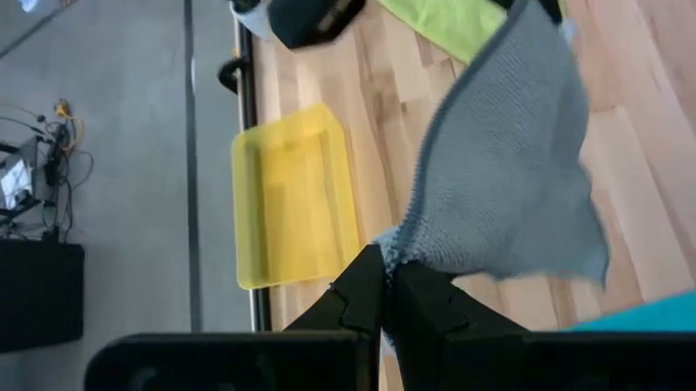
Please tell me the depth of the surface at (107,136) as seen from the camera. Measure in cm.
About 246.8 cm.
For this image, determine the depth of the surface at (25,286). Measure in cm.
About 195.1 cm.
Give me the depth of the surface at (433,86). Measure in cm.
About 51.9 cm.
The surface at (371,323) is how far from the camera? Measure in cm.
About 6.2 cm.
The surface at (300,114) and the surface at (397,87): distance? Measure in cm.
About 15.8 cm.
